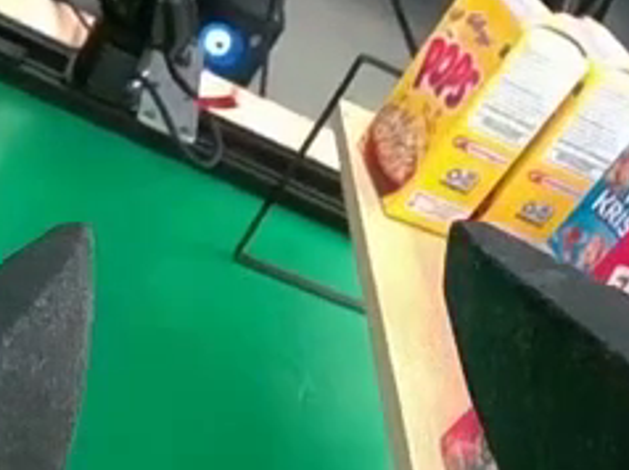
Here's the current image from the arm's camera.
### Would a gripper starting at the left edge of the image have more or less risk of hitting the yellow cereal box at pixel column 487, row 83 than one at the right edge? Return JSON.
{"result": "less"}

### If the image is split into two equal columns numbered 0 and 1 from the left, which holds the yellow cereal box at pixel column 487, row 83, column 0 or column 1? Return JSON.
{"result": "column 1"}

